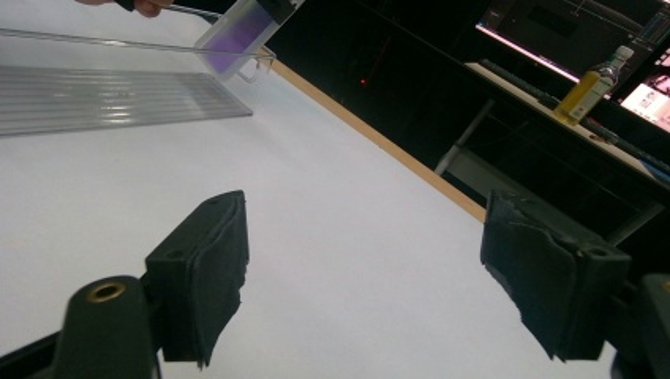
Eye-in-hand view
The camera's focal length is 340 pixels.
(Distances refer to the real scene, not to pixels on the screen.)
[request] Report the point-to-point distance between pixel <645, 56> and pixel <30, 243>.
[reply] Somewhere around 1755 millimeters.
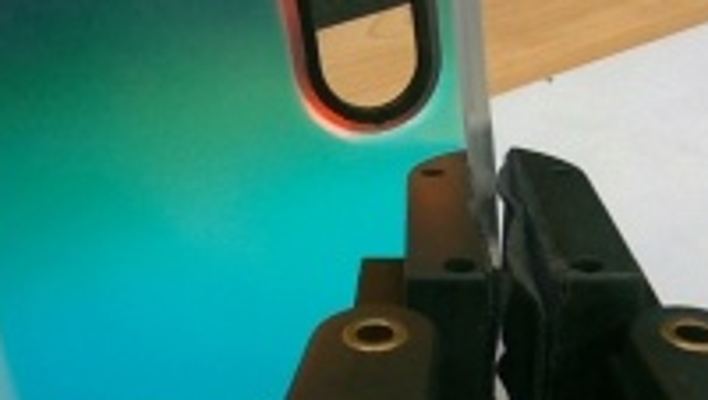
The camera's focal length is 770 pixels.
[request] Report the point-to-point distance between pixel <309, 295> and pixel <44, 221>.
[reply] Somewhere around 48 millimeters.
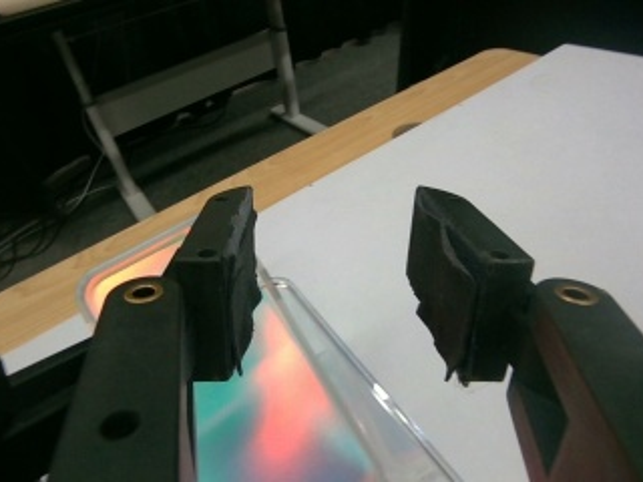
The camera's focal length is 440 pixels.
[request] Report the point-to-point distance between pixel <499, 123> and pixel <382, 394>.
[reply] Somewhere around 308 millimeters.
